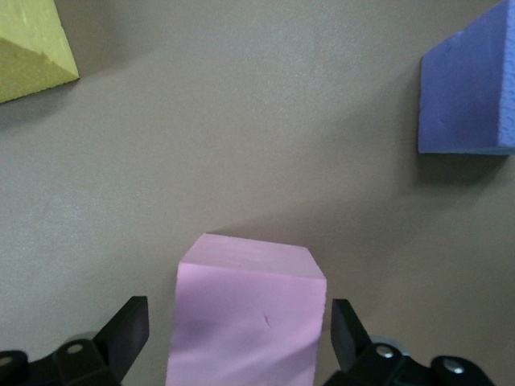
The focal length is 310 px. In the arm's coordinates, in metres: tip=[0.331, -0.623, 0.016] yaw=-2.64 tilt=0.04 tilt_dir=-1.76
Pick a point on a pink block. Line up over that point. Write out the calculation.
Pink block: at (247, 318)
Going straight down, the gripper lands at: (240, 314)
Gap right in the image ~ 0.005 m
Gap up in the image ~ 0.015 m
Image right, in the arm's axes = (cos(yaw), sin(yaw)) = (cos(-2.64), sin(-2.64)) = (-0.877, -0.481)
Image up, in the arm's axes = (-sin(yaw), cos(yaw)) = (0.481, -0.877)
Move = gap right * image right + gap up * image up = 0.005 * (-0.877, -0.481) + 0.015 * (0.481, -0.877) = (0.003, -0.016) m
New position = tip + move = (0.331, -0.623) + (0.003, -0.016) = (0.334, -0.639) m
Distance to move = sqrt(0.003**2 + (-0.016)**2) = 0.016 m
Lined up to begin with (within 0.02 m)? 0.016 < 0.02, so yes
